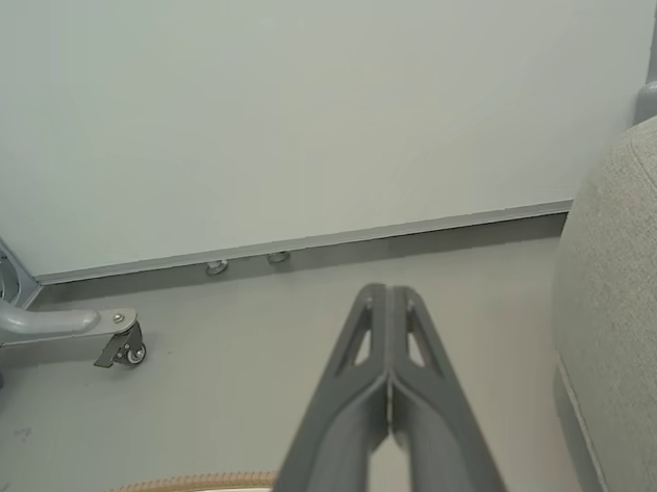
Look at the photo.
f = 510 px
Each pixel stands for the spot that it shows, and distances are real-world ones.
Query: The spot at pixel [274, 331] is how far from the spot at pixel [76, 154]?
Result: 36.7 centimetres
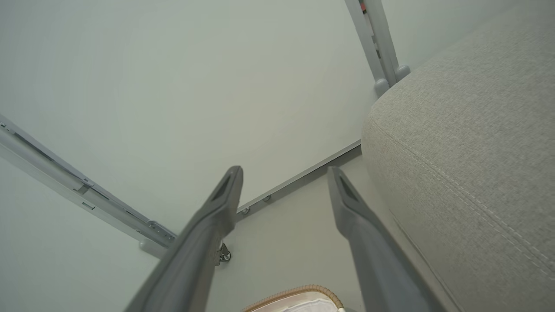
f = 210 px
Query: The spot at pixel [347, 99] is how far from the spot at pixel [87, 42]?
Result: 71.1 centimetres
